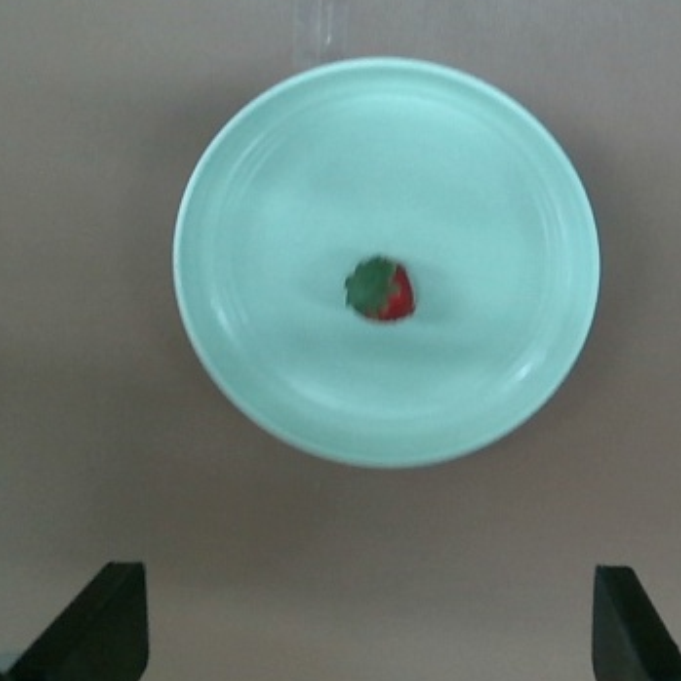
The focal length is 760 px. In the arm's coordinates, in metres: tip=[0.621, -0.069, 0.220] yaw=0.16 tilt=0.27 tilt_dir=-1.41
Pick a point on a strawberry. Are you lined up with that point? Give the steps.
Strawberry: pixel (377, 291)
Spot straight below the gripper: (396, 278)
Error right in the picture: about -0.009 m
Error up in the picture: about -0.006 m
Picture right, in the arm's axes = (cos(yaw), sin(yaw)) = (cos(0.16), sin(0.16)) = (0.987, 0.159)
Picture up, in the arm's axes = (-sin(yaw), cos(yaw)) = (-0.159, 0.987)
Move = error right * picture right + error up * picture up = -0.009 * (0.987, 0.159) + (-0.006) * (-0.159, 0.987) = (-0.008, -0.007) m
Goal = tip + move = (0.621, -0.069) + (-0.008, -0.007) = (0.613, -0.076) m
Length of the move = sqrt((-0.008)^2 + (-0.007)^2) = 0.011 m
Lined up (within 0.02 m)? 0.011 < 0.02, so yes
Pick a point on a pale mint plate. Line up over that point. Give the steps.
Pale mint plate: pixel (406, 160)
Spot straight below the gripper: (396, 278)
Error right in the picture: about 0.005 m
Error up in the picture: about 0.051 m
Picture right, in the arm's axes = (cos(yaw), sin(yaw)) = (cos(0.16), sin(0.16)) = (0.987, 0.159)
Picture up, in the arm's axes = (-sin(yaw), cos(yaw)) = (-0.159, 0.987)
Move = error right * picture right + error up * picture up = 0.005 * (0.987, 0.159) + 0.051 * (-0.159, 0.987) = (-0.003, 0.051) m
Goal = tip + move = (0.621, -0.069) + (-0.003, 0.051) = (0.618, -0.018) m
Length of the move = sqrt((-0.003)^2 + 0.051^2) = 0.051 m
Lined up before the move (within 0.02 m)? 0.051 >= 0.02, so no
